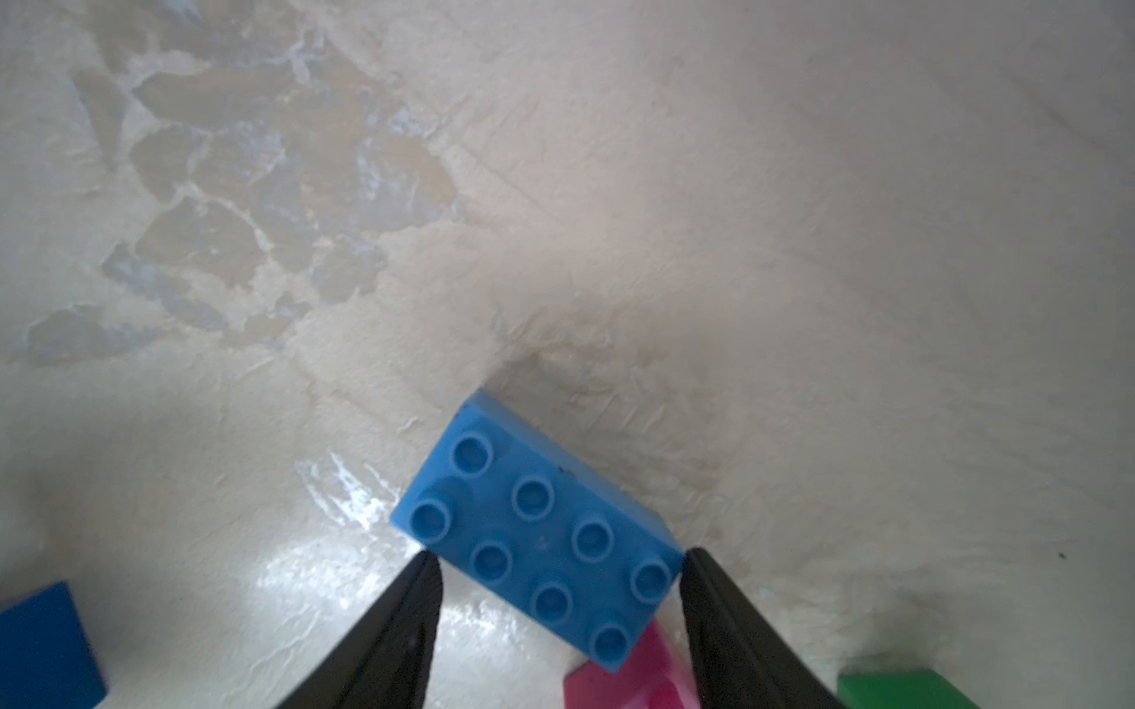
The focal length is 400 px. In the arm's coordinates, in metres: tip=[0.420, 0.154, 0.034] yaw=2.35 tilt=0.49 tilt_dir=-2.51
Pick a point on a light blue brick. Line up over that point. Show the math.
Light blue brick: at (540, 539)
Spot straight below the gripper: (563, 578)
Error right in the image ≈ -0.005 m
Error up in the image ≈ 0.011 m
Image right, in the arm's axes = (cos(yaw), sin(yaw)) = (cos(2.35), sin(2.35)) = (-0.703, 0.711)
Image up, in the arm's axes = (-sin(yaw), cos(yaw)) = (-0.711, -0.703)
Move = error right × image right + error up × image up = -0.005 × (-0.703, 0.711) + 0.011 × (-0.711, -0.703) = (-0.004, -0.011) m
New position = tip + move = (0.420, 0.154) + (-0.004, -0.011) = (0.416, 0.143) m
Length of the move = √((-0.004)² + (-0.011)²) = 0.012 m
Lined up before moving (within 0.02 m)? 0.012 < 0.02, so yes
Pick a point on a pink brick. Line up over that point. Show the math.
Pink brick: at (633, 687)
Spot straight below the gripper: (563, 578)
Error right in the image ≈ 0.018 m
Error up in the image ≈ -0.026 m
Image right, in the arm's axes = (cos(yaw), sin(yaw)) = (cos(2.35), sin(2.35)) = (-0.703, 0.711)
Image up, in the arm's axes = (-sin(yaw), cos(yaw)) = (-0.711, -0.703)
Move = error right × image right + error up × image up = 0.018 × (-0.703, 0.711) + (-0.026) × (-0.711, -0.703) = (0.006, 0.031) m
New position = tip + move = (0.420, 0.154) + (0.006, 0.031) = (0.426, 0.185) m
Length of the move = √(0.006² + 0.031²) = 0.032 m
Lined up before moving (within 0.02 m)? 0.032 ≥ 0.02, so no
